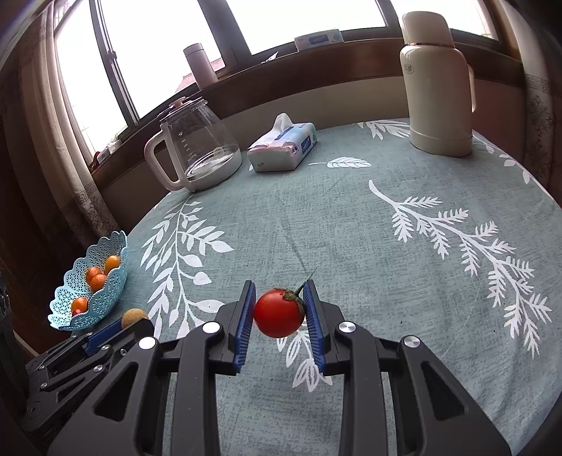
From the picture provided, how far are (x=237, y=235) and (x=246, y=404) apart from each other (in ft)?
0.653

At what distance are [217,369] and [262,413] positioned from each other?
3.47 inches

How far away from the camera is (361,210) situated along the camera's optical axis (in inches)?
9.02

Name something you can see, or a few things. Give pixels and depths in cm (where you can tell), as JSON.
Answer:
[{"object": "basket", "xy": [70, 298]}, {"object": "red tomato", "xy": [279, 313], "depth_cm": 10.7}]

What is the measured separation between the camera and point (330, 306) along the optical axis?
0.312 feet

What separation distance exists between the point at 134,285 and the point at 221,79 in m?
0.640

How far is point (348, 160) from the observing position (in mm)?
324

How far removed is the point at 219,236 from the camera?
28.6 cm

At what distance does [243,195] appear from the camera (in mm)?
341

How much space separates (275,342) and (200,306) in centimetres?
9.5

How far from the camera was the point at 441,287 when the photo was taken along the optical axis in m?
0.131

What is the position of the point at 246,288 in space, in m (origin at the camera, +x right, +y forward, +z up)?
(-0.018, 0.112, -0.031)

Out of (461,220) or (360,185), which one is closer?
(461,220)

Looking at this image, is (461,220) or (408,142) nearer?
(461,220)

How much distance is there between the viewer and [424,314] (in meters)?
0.123

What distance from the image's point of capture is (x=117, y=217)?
0.901m

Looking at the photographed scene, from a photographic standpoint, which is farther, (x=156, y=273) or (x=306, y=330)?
(x=156, y=273)

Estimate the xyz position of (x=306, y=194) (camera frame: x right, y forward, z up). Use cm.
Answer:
(3.6, 28.4, 4.9)
